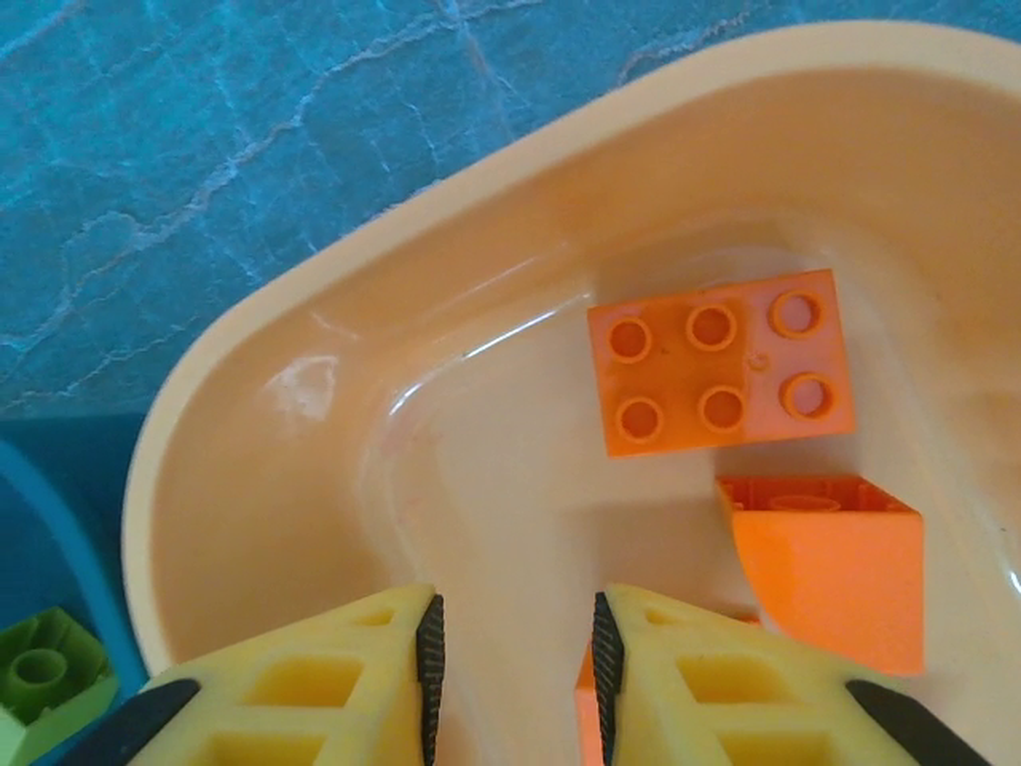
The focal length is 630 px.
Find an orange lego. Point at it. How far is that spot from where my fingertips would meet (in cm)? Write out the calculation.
Where the fingertips would meet: pixel (519, 612), depth: about 9.3 cm
Orange lego: pixel (736, 363), depth: about 12.2 cm
Forward = object depth - fingertip depth = 12.2 - 9.3 = 2.9 cm
Right of the fingertips: about 4.2 cm
Down from the fingertips: about -3.8 cm
Distance = sqrt(forward^2 + right^2 + down^2) = sqrt(2.9^2 + 4.2^2 + (-3.8)^2) = 6.4 cm
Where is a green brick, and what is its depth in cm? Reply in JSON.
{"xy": [58, 682], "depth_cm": 17.7}
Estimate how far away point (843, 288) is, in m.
0.13
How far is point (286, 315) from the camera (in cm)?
9.9
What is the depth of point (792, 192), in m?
0.12
